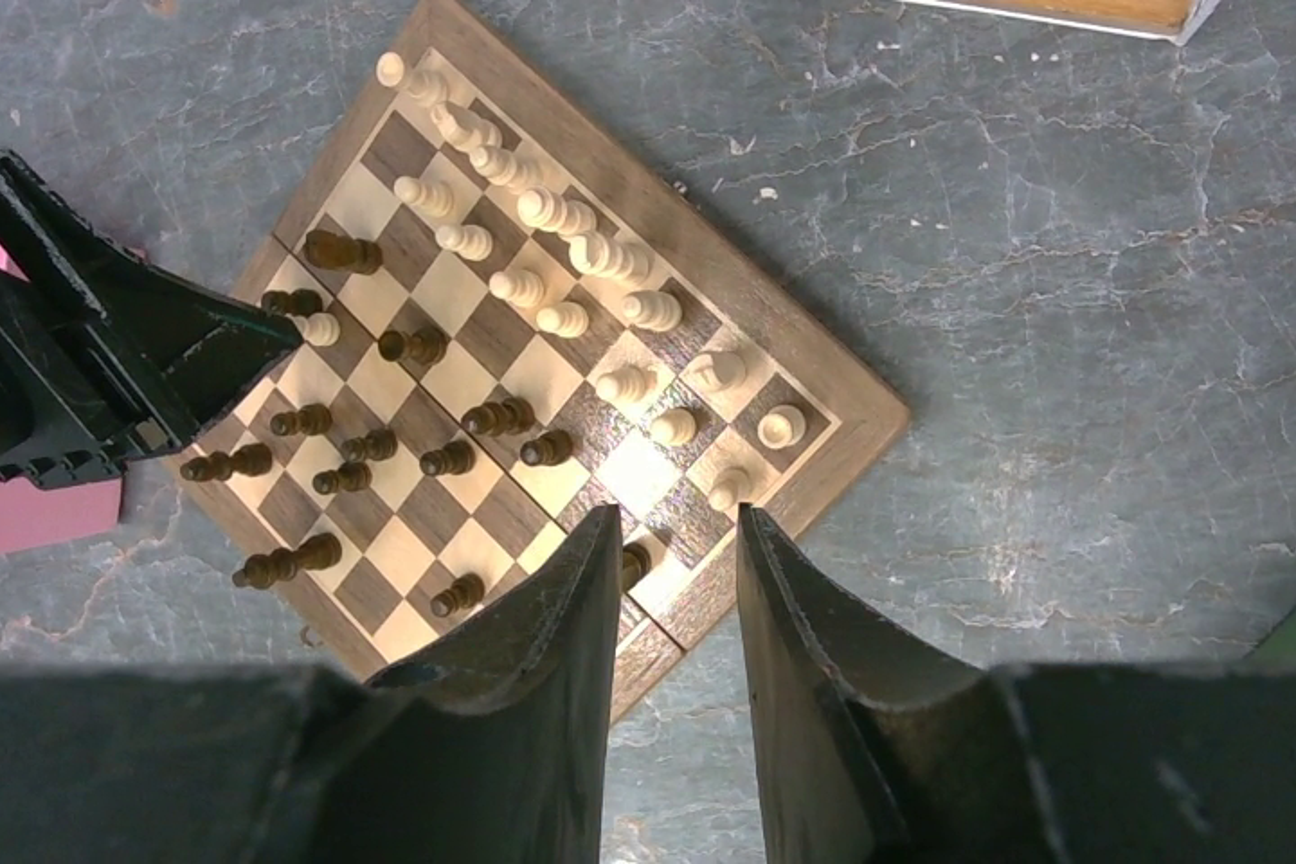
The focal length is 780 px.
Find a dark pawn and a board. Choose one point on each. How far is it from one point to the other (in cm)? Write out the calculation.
Dark pawn: at (450, 459), depth: about 35.0 cm
Board: at (429, 530), depth: about 37.4 cm
Difference in the image plane: about 3.9 cm
Depth difference = 37.4 - 35.0 = 2.4 cm
Total distance = sqrt(difference in the image plane^2 + depth difference^2) = sqrt(3.9^2 + 2.4^2) = 4.6 cm
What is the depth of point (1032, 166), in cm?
31.2
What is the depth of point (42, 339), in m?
0.23
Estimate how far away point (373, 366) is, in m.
0.37
